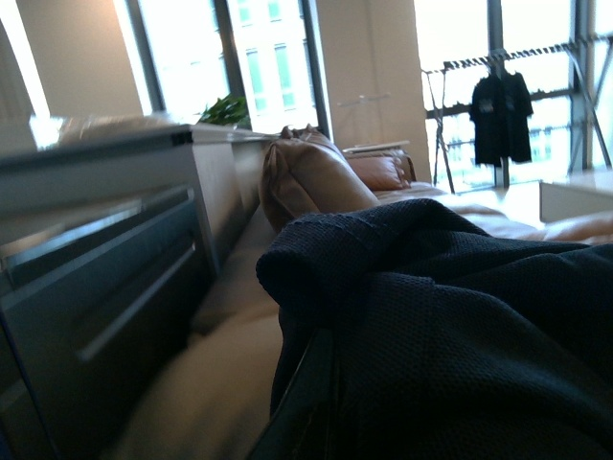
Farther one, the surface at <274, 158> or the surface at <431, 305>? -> Between the surface at <274, 158> and the surface at <431, 305>, the more distant from the lens is the surface at <274, 158>.
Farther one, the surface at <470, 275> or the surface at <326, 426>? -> Between the surface at <470, 275> and the surface at <326, 426>, the more distant from the lens is the surface at <470, 275>.
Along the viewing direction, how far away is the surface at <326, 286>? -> Relative to the camera, the surface at <326, 286> sits at a depth of 7.7 cm.
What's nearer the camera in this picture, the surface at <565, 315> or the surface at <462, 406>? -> Of the surface at <565, 315> and the surface at <462, 406>, the camera is closer to the surface at <462, 406>.
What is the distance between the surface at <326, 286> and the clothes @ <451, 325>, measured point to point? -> As the crow flies, the surface at <326, 286> to the clothes @ <451, 325> is 2.5 cm.
